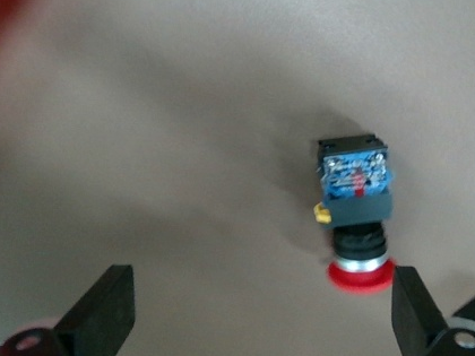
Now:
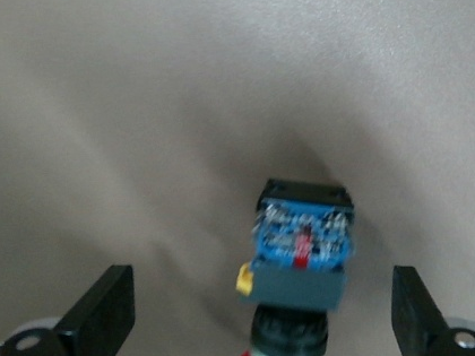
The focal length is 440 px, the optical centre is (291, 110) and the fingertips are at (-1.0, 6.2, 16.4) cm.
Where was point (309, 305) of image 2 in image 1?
[370, 220]
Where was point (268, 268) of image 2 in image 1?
[338, 202]
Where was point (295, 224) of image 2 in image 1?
[350, 168]
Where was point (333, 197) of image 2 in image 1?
[369, 143]
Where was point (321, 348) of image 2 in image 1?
[384, 246]
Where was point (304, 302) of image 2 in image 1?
[367, 218]
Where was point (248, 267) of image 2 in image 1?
[321, 205]
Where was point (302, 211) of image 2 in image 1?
[353, 159]
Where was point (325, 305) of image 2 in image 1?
[381, 217]
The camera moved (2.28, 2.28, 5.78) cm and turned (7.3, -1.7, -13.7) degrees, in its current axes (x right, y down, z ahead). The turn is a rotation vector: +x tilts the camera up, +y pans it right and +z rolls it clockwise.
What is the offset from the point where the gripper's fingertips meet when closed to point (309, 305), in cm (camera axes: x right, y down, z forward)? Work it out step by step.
Same point in image 1: (370, 220)
Lens distortion: small
With the camera's turn undone = (370, 220) rotated by (-7.3, 1.7, 13.7) degrees = (351, 300)
Disparity in x = 351 - 309 = 42 px
Pixels from centre = 351 - 291 = 60 px
Depth = (focal length · move right - pixels from centre · move ahead) / disparity = (440 · 2.28 - 60 · 5.78) / 42 = (1003.2 - 346.8) / 42 = 656.4 / 42 = 15.6 cm
Right of the camera = (x - centre x) · depth / focal length = (309 - 291) · 15.6 / 440 = 0.6 cm
Down from the camera = (y - centre y) · depth / focal length = (305 - 110) · 15.6 / 440 = 6.9 cm
From the fingertips = (right, down, depth) - fingertips = (0.6, 6.9, 15.6) - (-1.0, 6.2, 16.4) = (1.6, 0.7, -0.8) cm
Would closing now pinch that exact spot? yes
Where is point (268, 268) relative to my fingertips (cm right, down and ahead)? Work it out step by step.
Same point in image 1: (338, 202)
Lens distortion: small
With the camera's turn undone = (338, 202) rotated by (-7.3, 1.7, 13.7) degrees = (322, 273)
Disparity in x = 322 - 268 = 54 px
Pixels from centre = 322 - 291 = 31 px
Depth = (focal length · move right - pixels from centre · move ahead) / disparity = (440 · 2.28 - 31 · 5.78) / 54 = (1003.2 - 179.18) / 54 = 824.02 / 54 = 15.3 cm
Right of the camera = (x - centre x) · depth / focal length = (268 - 291) · 15.3 / 440 = -0.8 cm
Down from the camera = (y - centre y) · depth / focal length = (268 - 110) · 15.3 / 440 = 5.5 cm
From the fingertips = (right, down, depth) - fingertips = (-0.8, 5.5, 15.3) - (-1.0, 6.2, 16.4) = (0.2, -0.7, -1.1) cm
Would closing now pinch that exact spot? yes
